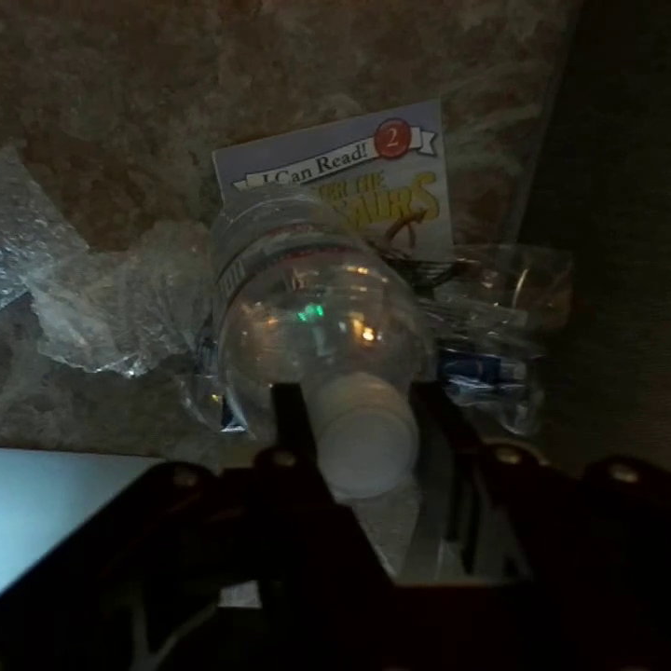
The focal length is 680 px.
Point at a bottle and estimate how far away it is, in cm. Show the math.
Pixel: (318, 324)
Edge pixels: (217, 346), (424, 337)
Apparent size = √((424 - 217)² + (346 - 337)²) = 207 px
Physical size ≈ 6.0 cm
Distance = focal length × physical size / apparent size = 680 × 6.0 / 207 = 19.7 cm
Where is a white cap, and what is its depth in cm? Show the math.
Pixel: (359, 411)
Edge pixels: (353, 374), (377, 494)
Apparent size = √((377 - 353)² + (494 - 374)²) = 122 px
Physical size ≈ 2.8 cm
Distance = focal length × physical size / apparent size = 680 × 2.8 / 122 = 15.6 cm
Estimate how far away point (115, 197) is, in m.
0.454
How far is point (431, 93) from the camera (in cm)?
45.2
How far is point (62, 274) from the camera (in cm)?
45.3
